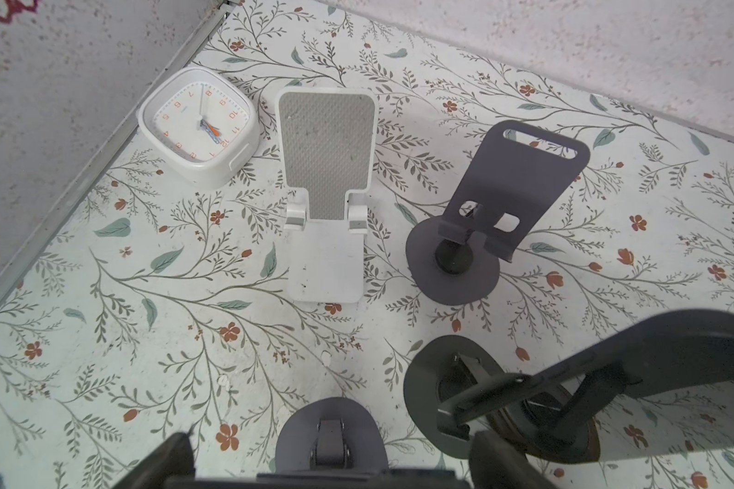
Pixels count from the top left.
| the white stand at column 326, row 157 distance (gripper tips) | 17.2 cm. |
| Vertical TCP aim correction toward the white clock (wrist cam) | Up. |
| sideways move to the white clock | Left 13.0 cm. |
| fingertip approach offset of the empty grey stand at column 508, row 190 | 14.0 cm. |
| left or right from the fingertips to the empty grey stand at column 508, row 190 | Right. |
| in-hand camera vertical offset from the gripper axis to the empty grey stand at column 508, row 190 | Up 4.2 cm. |
